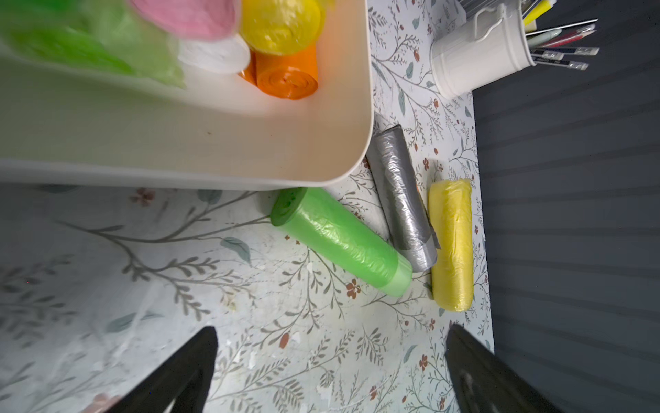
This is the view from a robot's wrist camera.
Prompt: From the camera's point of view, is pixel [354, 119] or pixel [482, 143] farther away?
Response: pixel [482, 143]

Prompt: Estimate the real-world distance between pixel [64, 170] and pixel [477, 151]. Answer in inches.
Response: 23.8

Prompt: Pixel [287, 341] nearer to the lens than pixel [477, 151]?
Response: yes

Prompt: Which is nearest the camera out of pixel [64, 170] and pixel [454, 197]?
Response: pixel [64, 170]

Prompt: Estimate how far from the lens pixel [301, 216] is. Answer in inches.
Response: 5.9

